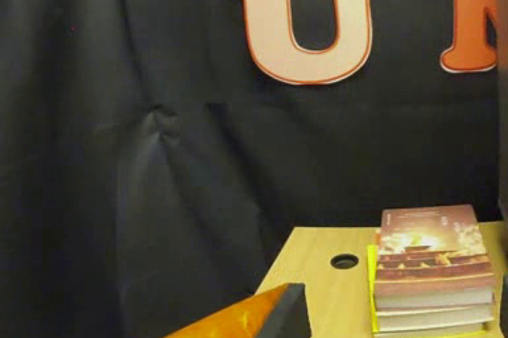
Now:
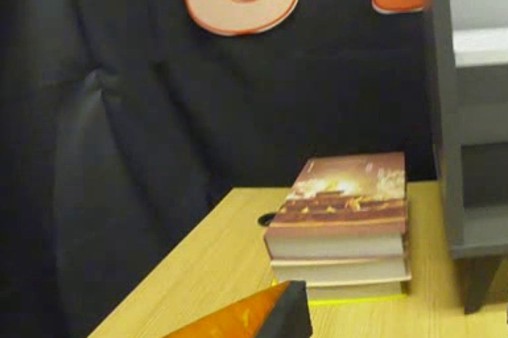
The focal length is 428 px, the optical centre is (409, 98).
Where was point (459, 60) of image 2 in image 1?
out of view
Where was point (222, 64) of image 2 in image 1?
[284, 109]
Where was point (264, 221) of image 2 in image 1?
[338, 263]
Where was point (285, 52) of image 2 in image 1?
[350, 102]
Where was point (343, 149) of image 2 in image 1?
[412, 201]
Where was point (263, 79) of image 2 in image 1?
[331, 129]
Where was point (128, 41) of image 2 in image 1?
[187, 83]
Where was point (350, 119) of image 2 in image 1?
[414, 167]
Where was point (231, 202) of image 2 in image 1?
[298, 242]
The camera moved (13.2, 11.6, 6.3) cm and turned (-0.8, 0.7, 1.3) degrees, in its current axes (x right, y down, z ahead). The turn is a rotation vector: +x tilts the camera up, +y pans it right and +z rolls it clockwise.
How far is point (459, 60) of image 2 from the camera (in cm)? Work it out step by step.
Same point in image 1: out of view, so can't triangulate
Depth ≈ 37.8 cm
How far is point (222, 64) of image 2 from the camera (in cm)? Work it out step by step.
Same point in image 1: (284, 109)
Lens distortion: too large to triangulate
Depth ≈ 90.1 cm
